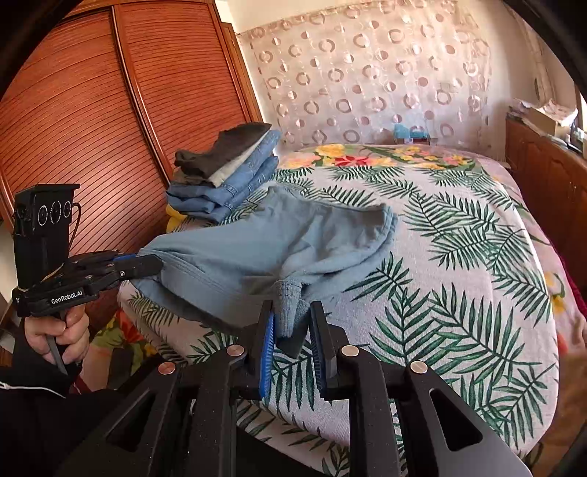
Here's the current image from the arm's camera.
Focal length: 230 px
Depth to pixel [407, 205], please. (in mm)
Approximately 325mm
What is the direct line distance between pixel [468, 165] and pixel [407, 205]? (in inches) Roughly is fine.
Approximately 43in
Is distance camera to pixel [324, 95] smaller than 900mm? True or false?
False
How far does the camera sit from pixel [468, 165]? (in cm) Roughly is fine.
Approximately 95cm
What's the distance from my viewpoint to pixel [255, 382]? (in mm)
Approximately 68mm
